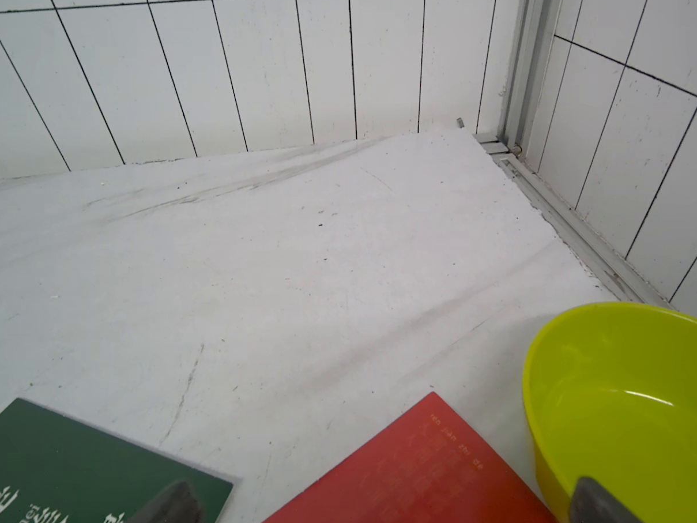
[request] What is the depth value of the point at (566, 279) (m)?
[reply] That's 0.272 metres.
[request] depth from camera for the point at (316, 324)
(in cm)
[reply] Depth: 25.5 centimetres.
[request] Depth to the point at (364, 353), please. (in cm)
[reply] Roughly 23.4 centimetres from the viewpoint.
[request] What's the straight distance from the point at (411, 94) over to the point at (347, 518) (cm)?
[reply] That's roughly 41.3 centimetres.
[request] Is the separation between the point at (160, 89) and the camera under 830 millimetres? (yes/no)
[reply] yes
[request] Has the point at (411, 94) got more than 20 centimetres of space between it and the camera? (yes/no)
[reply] yes
